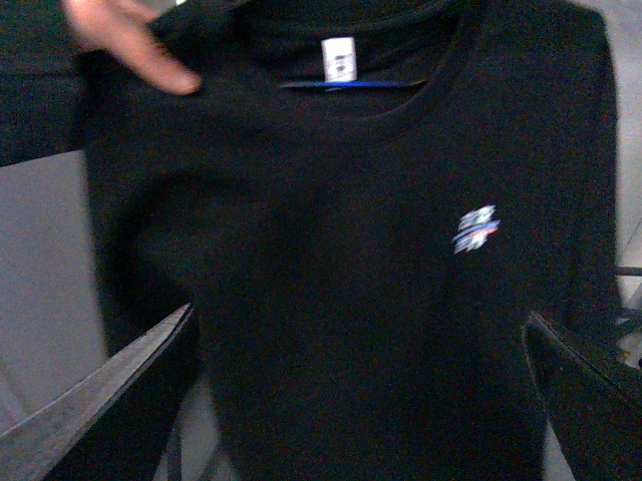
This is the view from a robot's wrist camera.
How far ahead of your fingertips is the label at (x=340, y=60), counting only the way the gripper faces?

About 198 millimetres.

